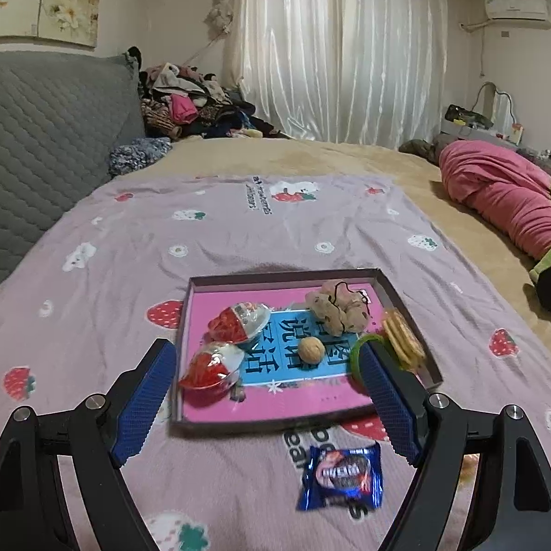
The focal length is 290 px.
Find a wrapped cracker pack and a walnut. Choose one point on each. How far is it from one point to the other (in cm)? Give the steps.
Wrapped cracker pack: at (402, 337), depth ≈ 32.0 cm
Walnut: at (310, 350), depth ≈ 32.1 cm
Difference in the image plane ≈ 11.7 cm
Depth difference = 32.1 - 32.0 = 0.1 cm
Distance = √(difference in the image plane² + depth difference²) = √(11.7² + 0.1²) = 11.7 cm
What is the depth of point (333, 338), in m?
0.371
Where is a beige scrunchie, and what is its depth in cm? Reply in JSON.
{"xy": [339, 309], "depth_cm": 34.2}
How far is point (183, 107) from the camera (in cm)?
144.6
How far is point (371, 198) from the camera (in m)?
0.758
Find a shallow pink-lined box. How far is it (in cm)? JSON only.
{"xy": [188, 320], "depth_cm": 37.4}
